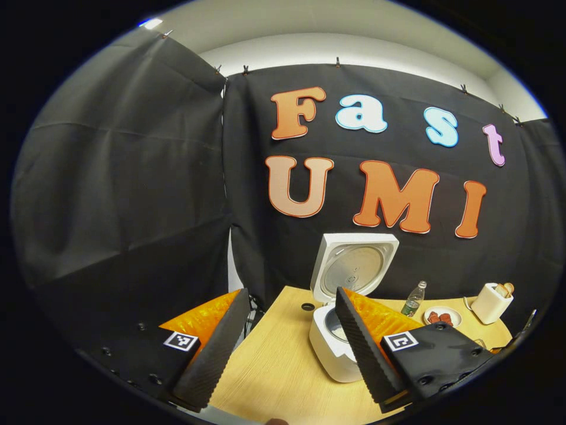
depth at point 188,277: 0.704 m
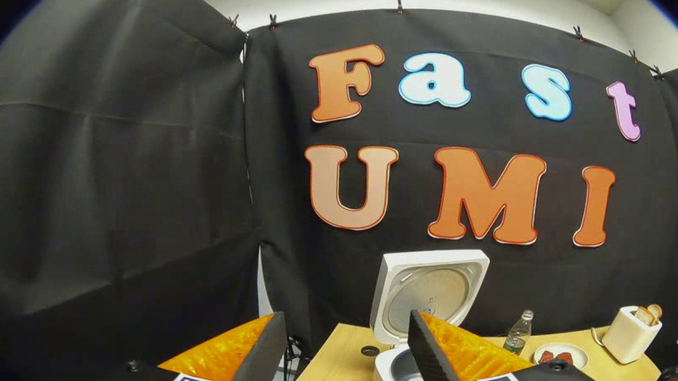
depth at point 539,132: 0.667 m
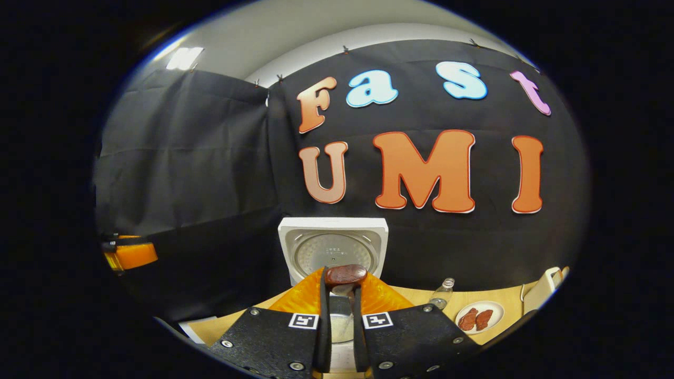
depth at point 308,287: 0.101 m
